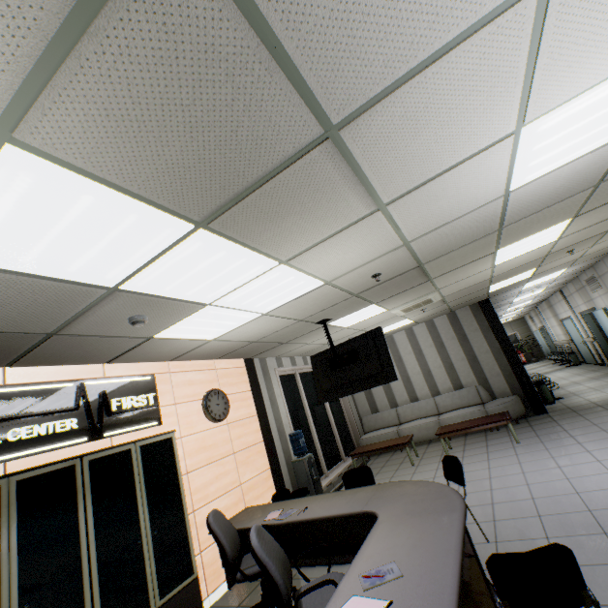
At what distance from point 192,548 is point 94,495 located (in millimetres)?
1349

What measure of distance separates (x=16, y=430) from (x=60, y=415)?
39cm

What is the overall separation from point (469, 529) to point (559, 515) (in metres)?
1.00

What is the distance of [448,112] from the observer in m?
1.77

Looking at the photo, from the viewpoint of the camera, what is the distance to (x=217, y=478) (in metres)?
4.87

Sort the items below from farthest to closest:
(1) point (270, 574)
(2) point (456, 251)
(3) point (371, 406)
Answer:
(3) point (371, 406) → (2) point (456, 251) → (1) point (270, 574)

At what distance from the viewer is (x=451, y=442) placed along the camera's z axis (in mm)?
8085

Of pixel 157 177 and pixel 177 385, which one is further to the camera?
pixel 177 385

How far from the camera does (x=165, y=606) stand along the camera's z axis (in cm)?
312

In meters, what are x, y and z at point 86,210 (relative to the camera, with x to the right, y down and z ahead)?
(-1.15, -0.49, 1.64)

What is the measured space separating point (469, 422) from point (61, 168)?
27.4 feet

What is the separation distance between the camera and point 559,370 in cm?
1472

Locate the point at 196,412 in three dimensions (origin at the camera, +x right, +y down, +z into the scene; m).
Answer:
(-1.76, 1.78, 5.04)

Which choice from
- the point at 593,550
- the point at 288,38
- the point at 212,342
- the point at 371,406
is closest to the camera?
the point at 288,38

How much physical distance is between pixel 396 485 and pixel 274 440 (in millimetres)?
3129

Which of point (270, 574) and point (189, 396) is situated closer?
point (270, 574)

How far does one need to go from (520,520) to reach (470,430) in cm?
334

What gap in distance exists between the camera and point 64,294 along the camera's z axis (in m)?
2.31

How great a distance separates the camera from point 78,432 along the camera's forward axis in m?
3.53

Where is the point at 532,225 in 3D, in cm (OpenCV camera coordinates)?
(298, -103, 406)

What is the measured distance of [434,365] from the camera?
31.1 feet

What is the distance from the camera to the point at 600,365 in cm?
1242

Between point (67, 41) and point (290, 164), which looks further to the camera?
point (290, 164)
